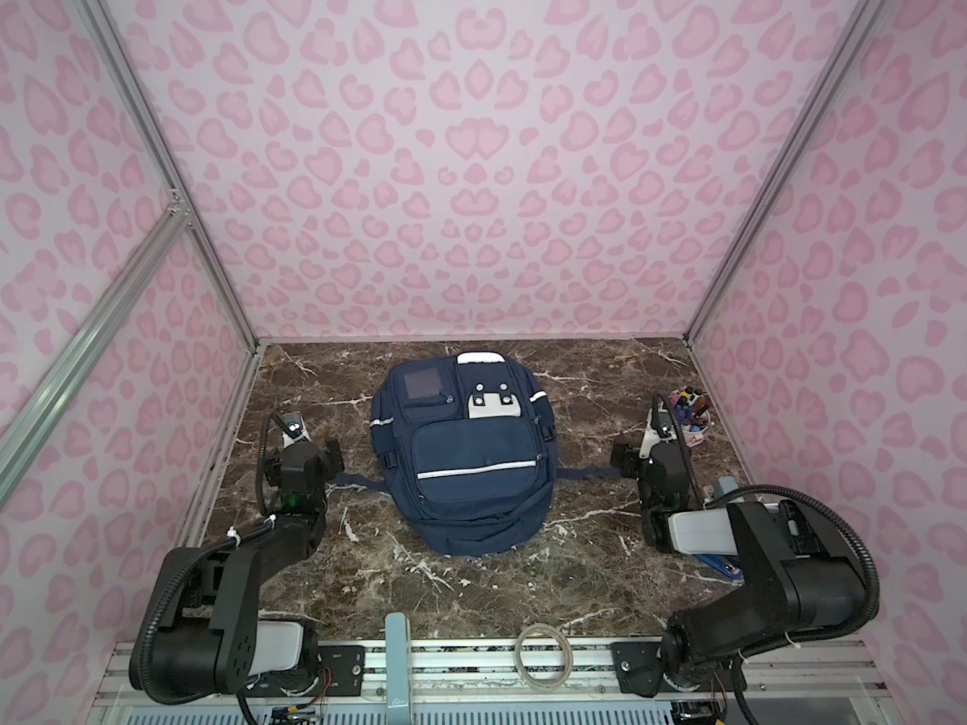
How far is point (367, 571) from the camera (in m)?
0.857
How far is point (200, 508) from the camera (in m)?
0.974
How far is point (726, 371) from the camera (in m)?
1.142
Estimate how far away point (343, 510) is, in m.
0.933
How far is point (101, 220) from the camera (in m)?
0.762
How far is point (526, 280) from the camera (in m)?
1.138
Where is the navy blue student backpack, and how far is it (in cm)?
(466, 442), 90.9 cm
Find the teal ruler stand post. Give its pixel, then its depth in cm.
(398, 627), 74.1 cm
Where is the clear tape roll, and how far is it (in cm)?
(570, 659), 73.9 cm
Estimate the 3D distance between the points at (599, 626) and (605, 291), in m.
0.752
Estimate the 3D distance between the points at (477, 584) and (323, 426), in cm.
48.5
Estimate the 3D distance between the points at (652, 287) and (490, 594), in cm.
81.6
